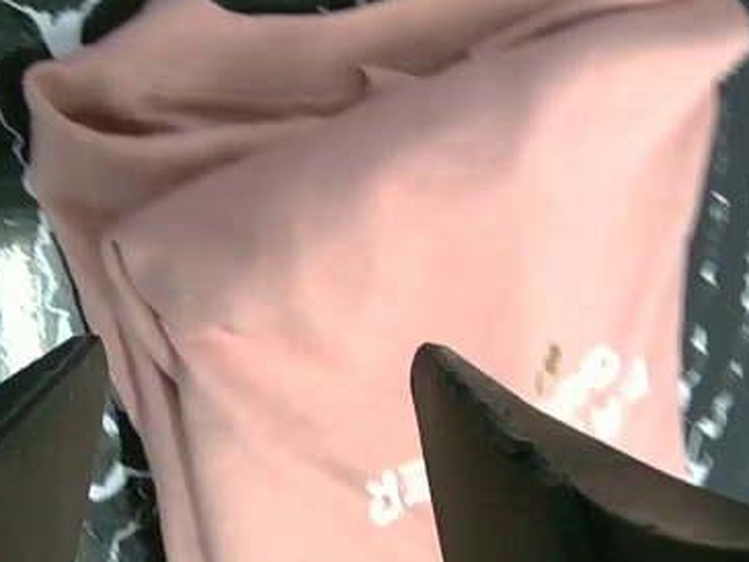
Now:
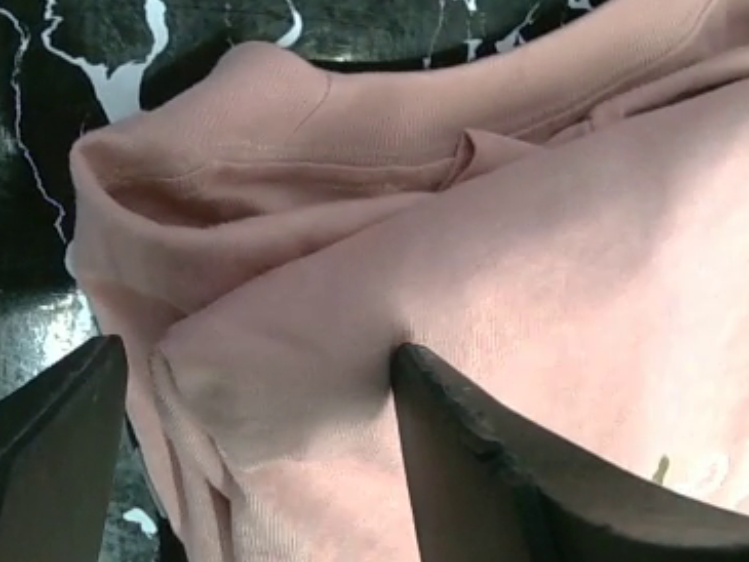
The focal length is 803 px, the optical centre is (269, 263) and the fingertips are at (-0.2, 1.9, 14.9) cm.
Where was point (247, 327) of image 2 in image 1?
[181, 214]
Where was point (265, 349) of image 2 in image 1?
[190, 229]
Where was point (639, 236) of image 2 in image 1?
[512, 150]
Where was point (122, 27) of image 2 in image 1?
out of view
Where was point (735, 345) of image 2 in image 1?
[612, 251]
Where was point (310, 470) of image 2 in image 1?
[243, 344]
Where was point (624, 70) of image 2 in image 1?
[493, 13]
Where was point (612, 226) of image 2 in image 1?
[488, 140]
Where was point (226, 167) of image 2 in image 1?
[155, 94]
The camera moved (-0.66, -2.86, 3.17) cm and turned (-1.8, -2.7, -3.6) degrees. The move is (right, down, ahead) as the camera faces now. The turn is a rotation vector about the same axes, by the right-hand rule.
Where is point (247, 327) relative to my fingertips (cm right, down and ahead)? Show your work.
In image 1: (181, 214)
Lens distortion: small
With the camera's turn undone = (181, 214) rotated by (1.8, 2.7, 3.6) degrees = (223, 185)
Parallax in y = 185 - 327 = -142 px
Pixels from centre = 185 - 263 = -78 px
Depth = (focal length * move down - pixels from centre * move ahead) / parallax = (803 * (-2.86) - (-78) * 3.17) / (-142) = (-2296.58 - (-247.26)) / (-142) = -2049.32 / (-142) = 14.4 cm
Right of the camera = (x - centre x) * depth / focal length = (247 - 269) * 14.4 / 803 = -0.4 cm
Down from the camera = (y - centre y) * depth / focal length = (327 - 263) * 14.4 / 803 = 1.1 cm
Offset = (right, down, depth) - fingertips = (-0.4, 1.1, 14.4) - (-0.2, 1.9, 14.9) = (-0.2, -0.8, -0.5) cm
Between the fingers? yes
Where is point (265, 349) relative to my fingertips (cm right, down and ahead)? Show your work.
In image 1: (190, 229)
Lens distortion: small
With the camera's turn undone = (190, 229) rotated by (1.8, 2.7, 3.6) degrees = (231, 200)
Parallax in y = 200 - 349 = -149 px
Pixels from centre = 200 - 263 = -63 px
Depth = (focal length * move down - pixels from centre * move ahead) / parallax = (803 * (-2.86) - (-63) * 3.17) / (-149) = (-2296.58 - (-199.71)) / (-149) = -2096.87 / (-149) = 14.1 cm
Right of the camera = (x - centre x) * depth / focal length = (265 - 269) * 14.1 / 803 = -0.1 cm
Down from the camera = (y - centre y) * depth / focal length = (349 - 263) * 14.1 / 803 = 1.5 cm
Offset = (right, down, depth) - fingertips = (-0.1, 1.5, 14.1) - (-0.2, 1.9, 14.9) = (0.1, -0.4, -0.8) cm
Between the fingers? yes
